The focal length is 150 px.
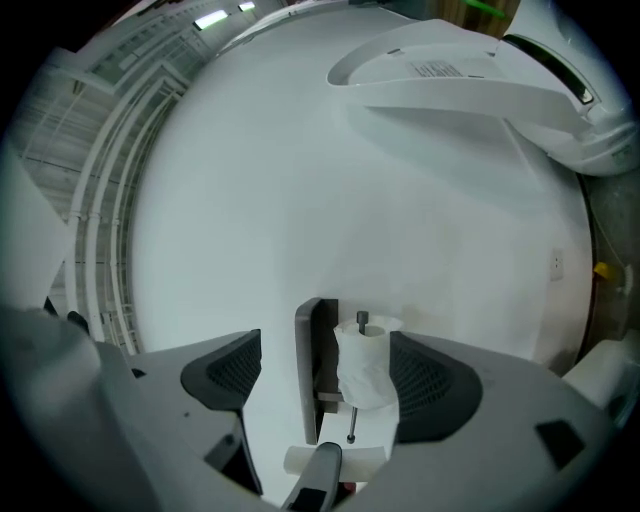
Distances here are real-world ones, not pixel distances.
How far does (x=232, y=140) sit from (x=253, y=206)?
0.295 m

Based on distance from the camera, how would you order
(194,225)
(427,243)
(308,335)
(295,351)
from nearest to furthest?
(308,335) → (427,243) → (295,351) → (194,225)

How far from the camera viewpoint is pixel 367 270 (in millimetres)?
268

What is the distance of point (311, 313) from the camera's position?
20.2 centimetres

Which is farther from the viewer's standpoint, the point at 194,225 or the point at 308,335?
the point at 194,225

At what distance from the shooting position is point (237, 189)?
13.46 inches

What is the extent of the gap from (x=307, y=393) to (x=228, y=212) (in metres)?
0.425

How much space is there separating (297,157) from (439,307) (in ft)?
1.425

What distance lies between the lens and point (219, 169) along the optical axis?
37.0cm

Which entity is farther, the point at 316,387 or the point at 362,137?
the point at 362,137

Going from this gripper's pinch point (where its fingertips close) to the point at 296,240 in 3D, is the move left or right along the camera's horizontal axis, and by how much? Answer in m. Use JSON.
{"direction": "left", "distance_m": 0.046}

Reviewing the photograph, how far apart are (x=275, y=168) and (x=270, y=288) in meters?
0.279

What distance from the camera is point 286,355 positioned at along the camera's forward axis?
29.5 cm

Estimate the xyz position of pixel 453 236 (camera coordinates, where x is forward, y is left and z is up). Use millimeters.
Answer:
(232, -247, 41)

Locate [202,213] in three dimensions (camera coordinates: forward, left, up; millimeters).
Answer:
(371, 360, 134)

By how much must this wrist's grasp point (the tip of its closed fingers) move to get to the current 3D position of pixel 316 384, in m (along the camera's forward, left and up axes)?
(0.092, 0.003, -0.148)

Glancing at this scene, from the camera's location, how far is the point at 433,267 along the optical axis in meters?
0.241

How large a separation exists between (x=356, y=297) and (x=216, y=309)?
35.6cm

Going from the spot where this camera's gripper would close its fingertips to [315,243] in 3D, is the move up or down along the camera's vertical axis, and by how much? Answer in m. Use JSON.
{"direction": "up", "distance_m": 0.081}

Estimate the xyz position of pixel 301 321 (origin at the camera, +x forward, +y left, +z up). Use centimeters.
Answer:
(19.3, 2.9, -8.5)

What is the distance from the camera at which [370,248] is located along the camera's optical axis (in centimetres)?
26.9

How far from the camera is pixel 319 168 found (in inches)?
11.64

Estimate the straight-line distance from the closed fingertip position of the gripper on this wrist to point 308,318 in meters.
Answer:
0.093

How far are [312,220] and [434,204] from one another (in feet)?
0.794

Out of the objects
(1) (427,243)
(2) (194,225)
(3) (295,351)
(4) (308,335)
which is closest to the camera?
(4) (308,335)

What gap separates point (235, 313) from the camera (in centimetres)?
32.6

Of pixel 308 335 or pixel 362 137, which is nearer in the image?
pixel 308 335
